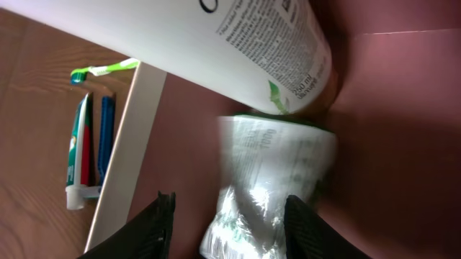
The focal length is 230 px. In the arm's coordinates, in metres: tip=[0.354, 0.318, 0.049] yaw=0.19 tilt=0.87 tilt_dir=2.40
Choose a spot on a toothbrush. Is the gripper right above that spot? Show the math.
Toothbrush: pixel (128, 64)
Going straight down, the gripper lands at: (255, 209)
Error right in the picture: about -0.167 m
Error up in the picture: about 0.139 m
Picture right, in the arm's axes = (cos(yaw), sin(yaw)) = (cos(0.19), sin(0.19)) = (0.982, 0.189)
Picture up, in the arm's axes = (-sin(yaw), cos(yaw)) = (-0.189, 0.982)
Move = error right * picture right + error up * picture up = -0.167 * (0.982, 0.189) + 0.139 * (-0.189, 0.982) = (-0.190, 0.105) m
Goal = tip + move = (0.354, 0.318) + (-0.190, 0.105) = (0.164, 0.423) m
Distance to move = sqrt((-0.190)^2 + 0.105^2) = 0.217 m
Lined up (within 0.02 m)? 0.217 >= 0.02, so no
